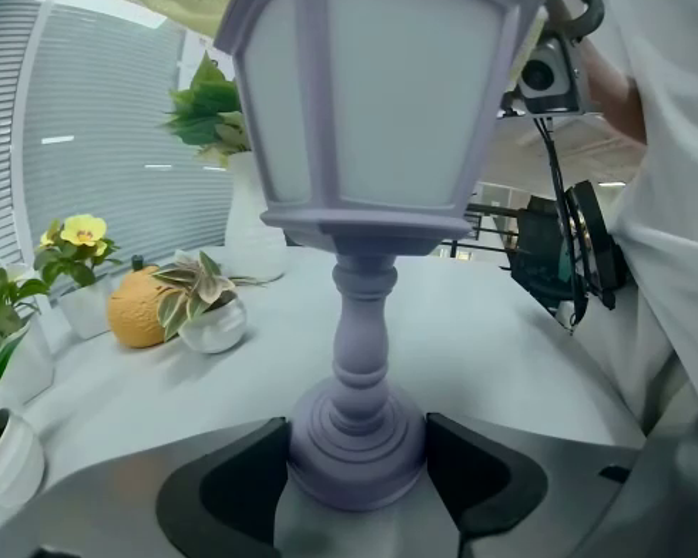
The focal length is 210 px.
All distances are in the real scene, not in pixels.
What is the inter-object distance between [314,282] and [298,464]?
28.4 centimetres

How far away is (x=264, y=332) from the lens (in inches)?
8.00

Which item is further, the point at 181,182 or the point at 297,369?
the point at 181,182

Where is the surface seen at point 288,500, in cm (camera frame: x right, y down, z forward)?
(-2.9, 9.7, 6.4)

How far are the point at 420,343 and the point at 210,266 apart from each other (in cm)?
19.8

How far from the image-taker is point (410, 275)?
376mm

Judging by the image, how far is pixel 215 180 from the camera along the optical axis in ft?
2.78

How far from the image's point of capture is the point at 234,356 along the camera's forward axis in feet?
0.55

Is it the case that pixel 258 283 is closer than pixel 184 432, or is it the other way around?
pixel 184 432

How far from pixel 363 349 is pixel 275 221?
45 millimetres

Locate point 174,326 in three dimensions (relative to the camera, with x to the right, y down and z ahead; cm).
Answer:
(-12.2, 2.9, 12.4)

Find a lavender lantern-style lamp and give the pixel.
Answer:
(373, 101)

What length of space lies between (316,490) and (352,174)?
12.2 centimetres

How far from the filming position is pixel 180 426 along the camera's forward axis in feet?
0.32

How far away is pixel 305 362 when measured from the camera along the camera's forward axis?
0.16m

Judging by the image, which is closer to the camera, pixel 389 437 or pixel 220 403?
pixel 389 437

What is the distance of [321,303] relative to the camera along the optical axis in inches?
10.45

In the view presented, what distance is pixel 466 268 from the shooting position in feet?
1.42
